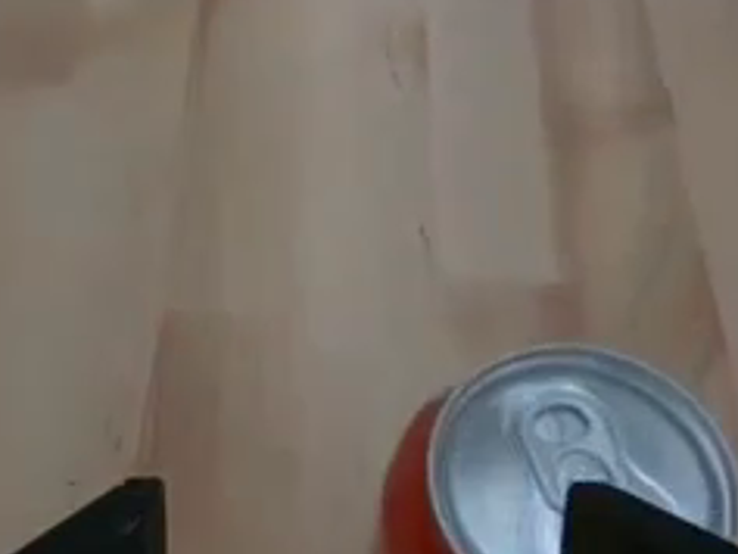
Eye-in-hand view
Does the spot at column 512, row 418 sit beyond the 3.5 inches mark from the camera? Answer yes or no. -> yes
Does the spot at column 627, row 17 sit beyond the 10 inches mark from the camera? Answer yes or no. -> yes
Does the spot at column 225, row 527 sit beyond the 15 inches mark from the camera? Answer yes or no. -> no
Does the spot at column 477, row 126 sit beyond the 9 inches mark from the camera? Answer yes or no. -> yes
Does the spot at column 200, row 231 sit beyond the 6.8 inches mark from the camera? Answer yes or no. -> yes
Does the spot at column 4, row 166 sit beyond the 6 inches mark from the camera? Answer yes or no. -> yes
